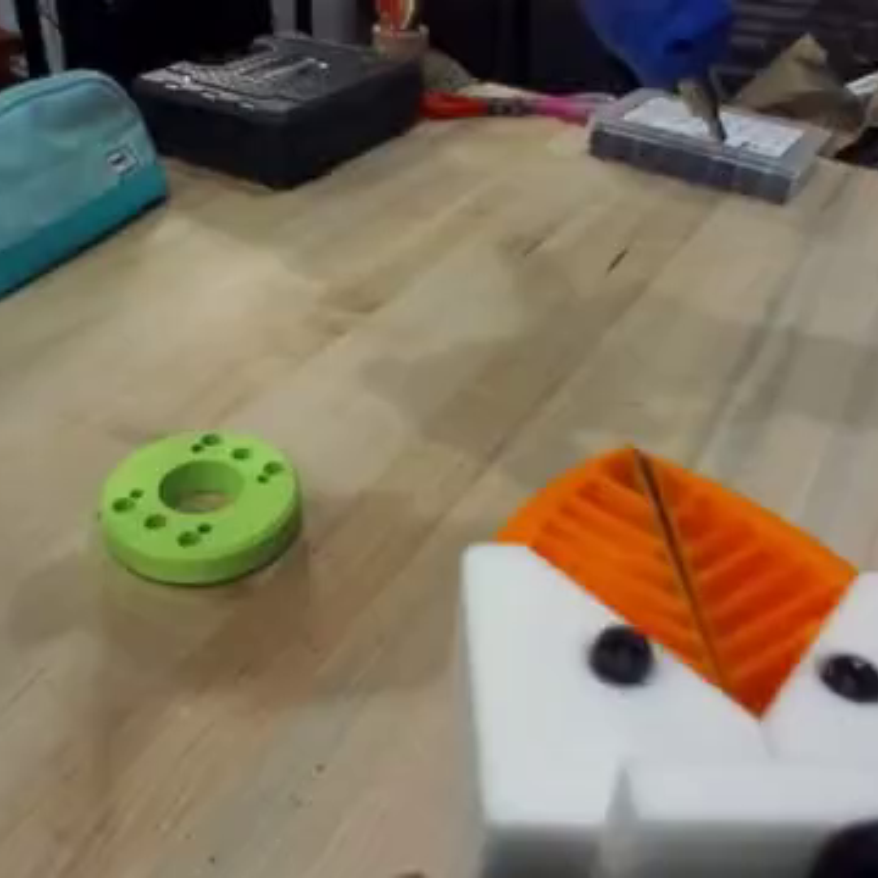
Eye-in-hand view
Guess how far the green disc is from the lens. (in m) -> 0.421m
Give me the width of the green disc, please. (in m) -> 0.086m
How far into the scene is the dark screw at pixel (x=620, y=647), counting from the camera in m? -> 0.114m
